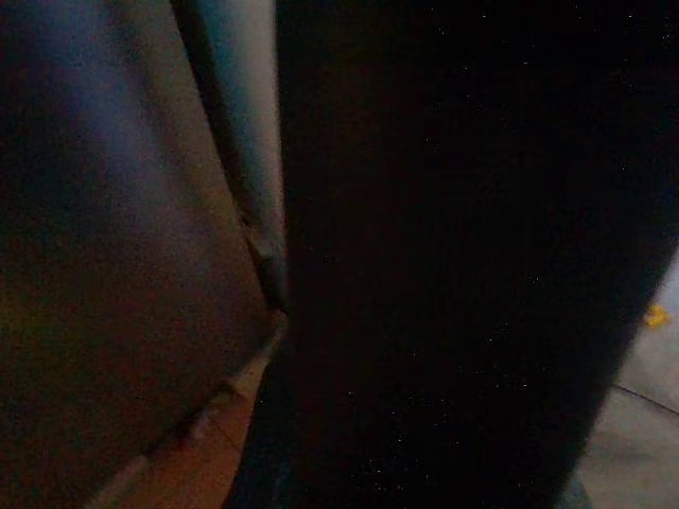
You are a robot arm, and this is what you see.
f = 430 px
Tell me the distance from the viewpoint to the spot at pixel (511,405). 5.9 cm
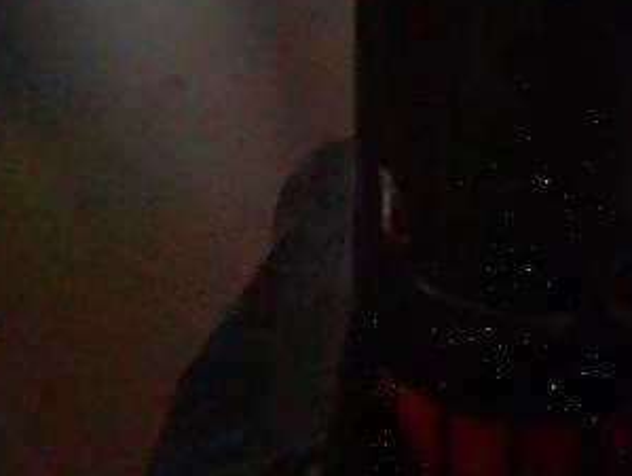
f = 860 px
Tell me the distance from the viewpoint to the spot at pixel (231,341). 6.8 cm
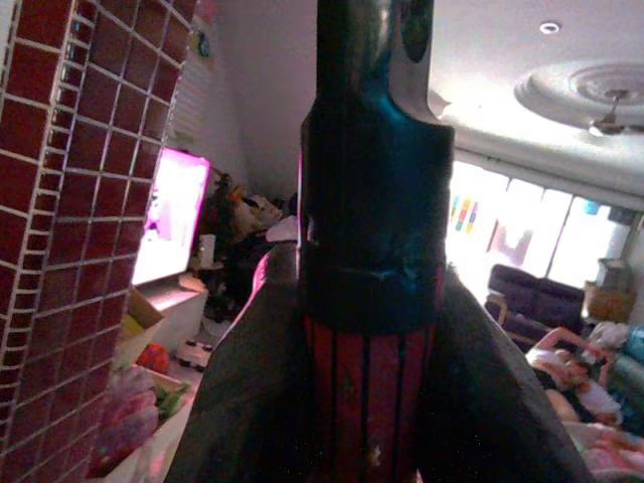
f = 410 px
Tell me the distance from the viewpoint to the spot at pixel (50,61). 34.0 cm
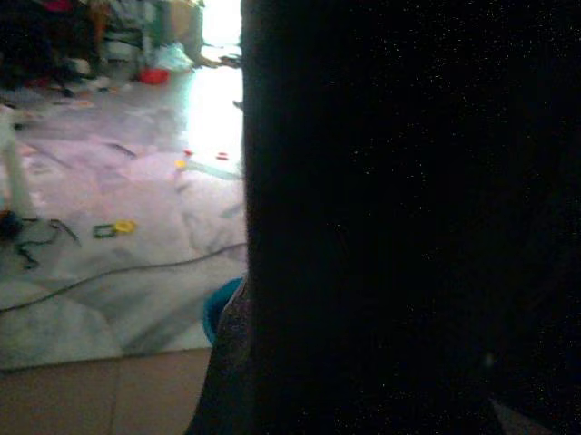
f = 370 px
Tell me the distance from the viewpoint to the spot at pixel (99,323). 97.1 cm
